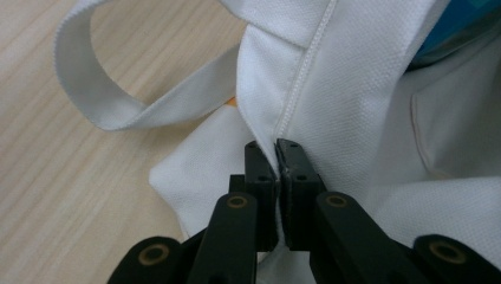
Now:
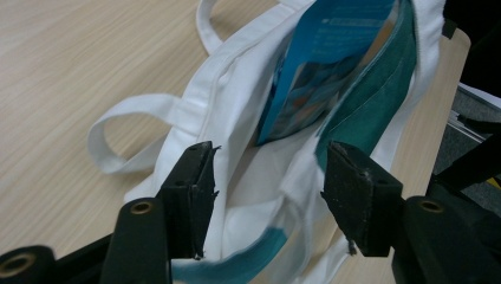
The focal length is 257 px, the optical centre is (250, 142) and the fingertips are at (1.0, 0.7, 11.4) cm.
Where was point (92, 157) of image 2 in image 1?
[74, 103]
